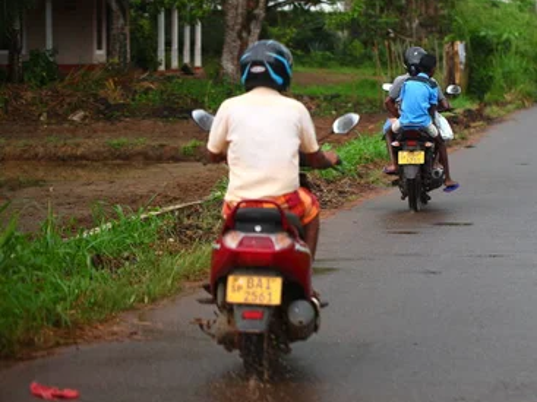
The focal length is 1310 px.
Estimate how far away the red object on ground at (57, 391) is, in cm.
652.0
